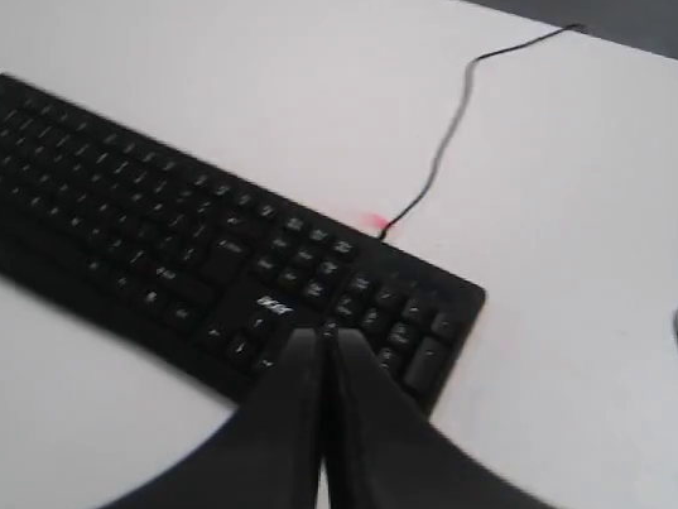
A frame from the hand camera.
range to point x=381, y=176 - 0.486m
nearer the camera, point x=643, y=327 or point x=546, y=94 - Point x=643, y=327
lens-to-point x=668, y=411 distance - 0.382m
point x=4, y=139 depth (from camera) - 0.474m
proximity winner point x=63, y=456 vs point x=142, y=159 - Point x=63, y=456
